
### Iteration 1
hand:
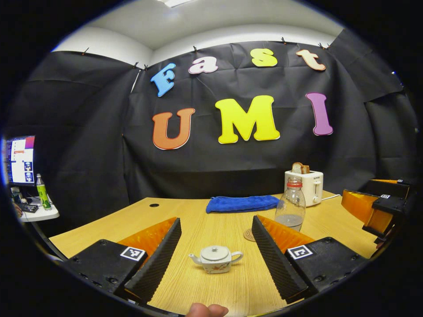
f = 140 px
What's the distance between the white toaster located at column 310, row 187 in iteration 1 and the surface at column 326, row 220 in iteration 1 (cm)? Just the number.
17.0

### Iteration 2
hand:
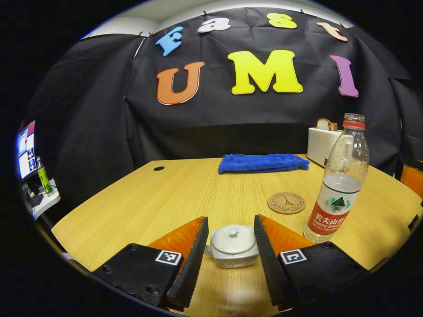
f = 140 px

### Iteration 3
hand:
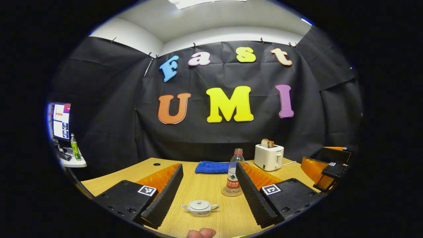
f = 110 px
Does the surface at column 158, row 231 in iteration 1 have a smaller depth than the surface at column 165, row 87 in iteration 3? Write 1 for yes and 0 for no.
1
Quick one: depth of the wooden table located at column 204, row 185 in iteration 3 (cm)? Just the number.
40.5
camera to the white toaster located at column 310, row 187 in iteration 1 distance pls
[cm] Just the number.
44.0
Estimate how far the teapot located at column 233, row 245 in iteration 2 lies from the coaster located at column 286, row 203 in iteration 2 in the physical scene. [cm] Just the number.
20.9
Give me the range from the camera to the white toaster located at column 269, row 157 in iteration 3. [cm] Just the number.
47.0
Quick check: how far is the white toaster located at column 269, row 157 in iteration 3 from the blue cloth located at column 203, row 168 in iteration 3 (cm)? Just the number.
37.5
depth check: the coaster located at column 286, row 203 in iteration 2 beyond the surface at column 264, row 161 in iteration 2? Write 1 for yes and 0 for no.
0
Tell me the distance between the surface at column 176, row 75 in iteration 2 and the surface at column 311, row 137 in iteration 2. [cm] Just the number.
79.9
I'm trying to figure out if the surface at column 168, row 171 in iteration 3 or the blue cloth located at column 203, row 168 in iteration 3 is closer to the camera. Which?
surface at column 168, row 171 in iteration 3
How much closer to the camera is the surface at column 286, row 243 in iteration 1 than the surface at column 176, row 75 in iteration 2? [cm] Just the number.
59.6
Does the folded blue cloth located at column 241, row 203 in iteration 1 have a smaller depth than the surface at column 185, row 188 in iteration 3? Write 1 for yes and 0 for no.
0
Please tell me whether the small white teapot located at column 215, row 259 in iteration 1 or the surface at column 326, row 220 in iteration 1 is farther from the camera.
surface at column 326, row 220 in iteration 1
